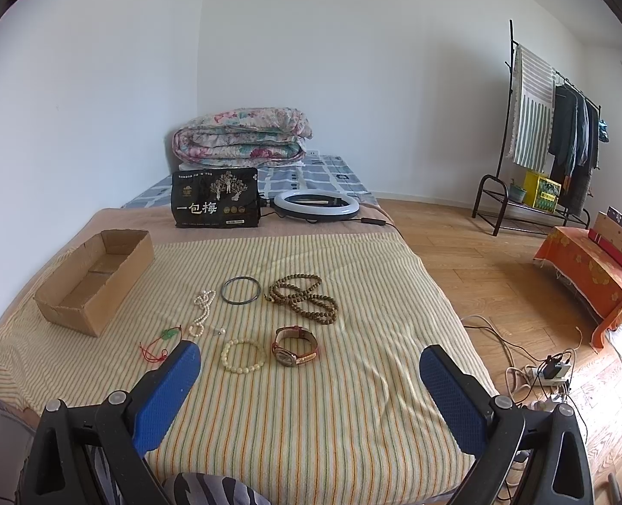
Query: Between the spot at pixel [309, 183] and the spot at pixel [261, 169], which is at greater depth? Answer in a sentence.
Result: Looking at the spot at pixel [309, 183] and the spot at pixel [261, 169], the one further back is the spot at pixel [261, 169].
Query: Between the spot at pixel [215, 53] and the spot at pixel [457, 416], which is at greater depth? Answer in a sentence.
Result: Looking at the spot at pixel [215, 53] and the spot at pixel [457, 416], the one further back is the spot at pixel [215, 53].
Query: Between the spot at pixel [512, 296] and the spot at pixel [301, 89], which is at greater depth? Answer in a sentence.
Result: Looking at the spot at pixel [512, 296] and the spot at pixel [301, 89], the one further back is the spot at pixel [301, 89].
Query: How far apart, point to point, are the spot at pixel [309, 183] and the spot at pixel [215, 53] in inches? Round it. Answer in a sentence.
Result: The straight-line distance between the spot at pixel [309, 183] and the spot at pixel [215, 53] is 51 in.
Query: The spot at pixel [159, 413] is less than 1.3 in from camera, true? True or false?
Result: False.
Query: Distance from the spot at pixel [457, 416] to the spot at pixel [301, 89] in inches? Round it. Answer in a sentence.
Result: The actual distance between the spot at pixel [301, 89] and the spot at pixel [457, 416] is close to 74 in.
